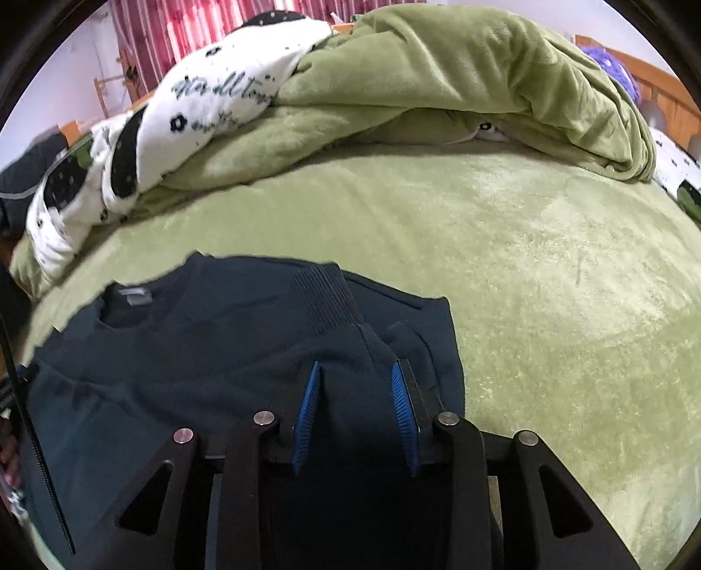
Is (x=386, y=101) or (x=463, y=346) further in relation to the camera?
(x=386, y=101)

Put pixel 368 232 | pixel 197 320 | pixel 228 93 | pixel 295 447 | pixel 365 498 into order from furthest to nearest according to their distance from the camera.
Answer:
pixel 228 93, pixel 368 232, pixel 197 320, pixel 365 498, pixel 295 447

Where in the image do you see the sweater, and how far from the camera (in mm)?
(210, 351), 155 mm

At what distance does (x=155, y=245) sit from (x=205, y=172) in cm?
12.7

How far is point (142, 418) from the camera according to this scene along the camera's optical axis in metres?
0.125

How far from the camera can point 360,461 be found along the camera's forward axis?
0.101 metres

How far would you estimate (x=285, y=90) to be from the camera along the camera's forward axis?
0.290 metres

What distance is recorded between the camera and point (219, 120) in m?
0.283

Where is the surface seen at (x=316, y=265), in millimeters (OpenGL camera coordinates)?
(-22, 13, -173)

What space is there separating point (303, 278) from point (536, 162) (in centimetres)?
37.9

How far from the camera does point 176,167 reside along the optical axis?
323 millimetres

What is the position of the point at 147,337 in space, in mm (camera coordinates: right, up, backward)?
(-165, -40, -172)

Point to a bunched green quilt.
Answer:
(459, 74)

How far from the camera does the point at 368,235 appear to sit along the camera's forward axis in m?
0.225

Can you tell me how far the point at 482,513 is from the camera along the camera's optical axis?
3.9 cm

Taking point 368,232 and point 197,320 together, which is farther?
point 368,232

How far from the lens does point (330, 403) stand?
11.8cm

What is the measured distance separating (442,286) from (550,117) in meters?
0.346

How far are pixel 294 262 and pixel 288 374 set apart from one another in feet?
0.288

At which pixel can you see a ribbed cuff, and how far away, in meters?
(326, 303), 0.158 meters
